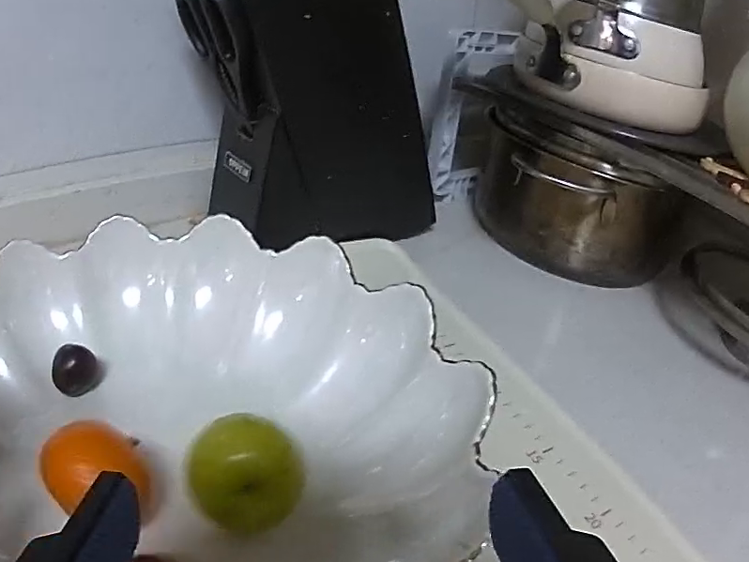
The span of the green fruit near (245, 470) from edge to edge is 4.7 centimeters.
The Euclidean distance from the black knife block near (328, 157) to the green fruit near (245, 470) measures 24.2 centimeters.
